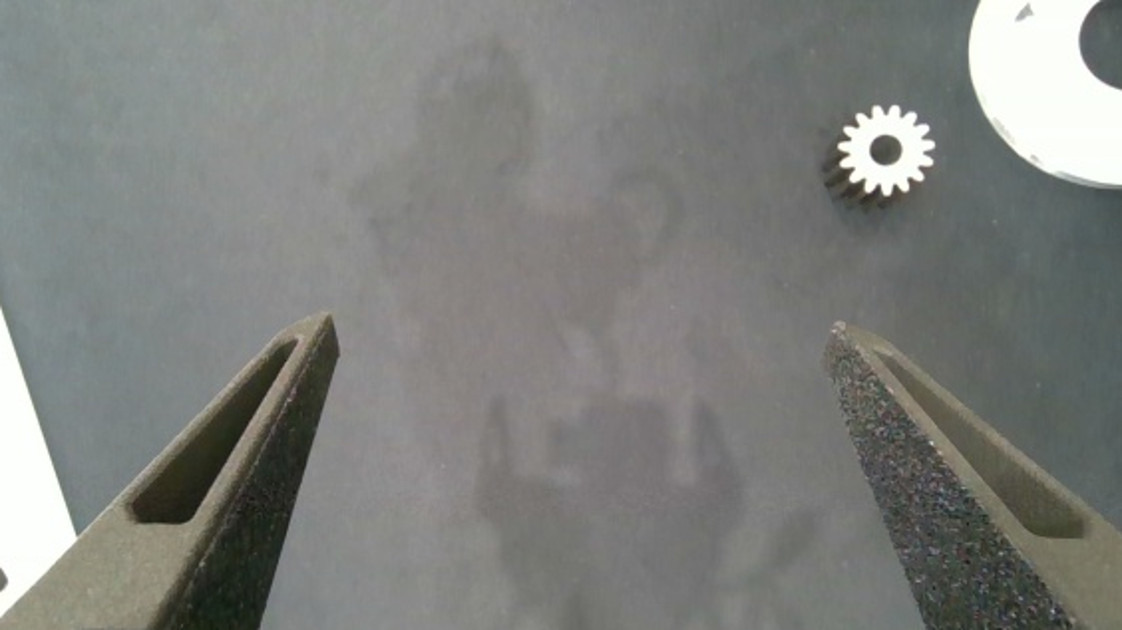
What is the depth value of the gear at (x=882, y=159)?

The gear at (x=882, y=159) has a depth from the camera of 30.6 centimetres.

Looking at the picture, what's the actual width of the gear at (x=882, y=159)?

In reality, the gear at (x=882, y=159) is 4.0 centimetres wide.

